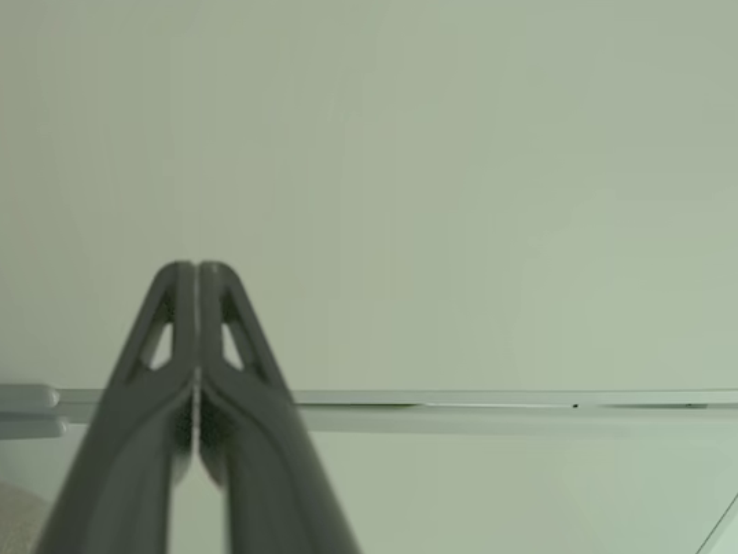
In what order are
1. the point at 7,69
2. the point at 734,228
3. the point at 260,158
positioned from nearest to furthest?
the point at 7,69, the point at 260,158, the point at 734,228

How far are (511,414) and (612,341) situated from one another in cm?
15.2

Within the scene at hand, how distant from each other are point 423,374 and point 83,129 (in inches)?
20.69

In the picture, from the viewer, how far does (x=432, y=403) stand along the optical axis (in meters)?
0.93

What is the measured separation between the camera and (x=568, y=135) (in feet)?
2.47

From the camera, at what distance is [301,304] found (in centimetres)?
82.0

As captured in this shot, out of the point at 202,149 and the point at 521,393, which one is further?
the point at 521,393

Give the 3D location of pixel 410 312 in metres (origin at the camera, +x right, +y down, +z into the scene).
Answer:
(0.048, 0.043, 0.853)

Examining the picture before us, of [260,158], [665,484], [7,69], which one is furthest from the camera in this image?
[665,484]

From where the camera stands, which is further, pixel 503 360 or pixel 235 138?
pixel 503 360

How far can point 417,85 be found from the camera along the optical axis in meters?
0.70

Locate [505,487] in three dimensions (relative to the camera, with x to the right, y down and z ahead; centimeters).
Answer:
(18.7, 29.6, 101.3)

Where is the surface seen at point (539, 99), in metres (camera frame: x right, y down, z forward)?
(0.161, -0.175, 0.725)

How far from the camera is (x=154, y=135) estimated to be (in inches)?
26.51

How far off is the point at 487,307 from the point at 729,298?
0.896 feet

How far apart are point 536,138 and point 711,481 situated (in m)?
0.61

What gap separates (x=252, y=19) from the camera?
0.63 meters

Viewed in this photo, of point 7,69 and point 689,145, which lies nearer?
point 7,69

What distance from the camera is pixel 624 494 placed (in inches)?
41.48

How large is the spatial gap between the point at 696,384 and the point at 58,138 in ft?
2.78

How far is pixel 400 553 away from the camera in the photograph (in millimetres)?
1067

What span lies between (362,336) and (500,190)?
0.24 metres

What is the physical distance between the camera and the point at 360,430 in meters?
0.92
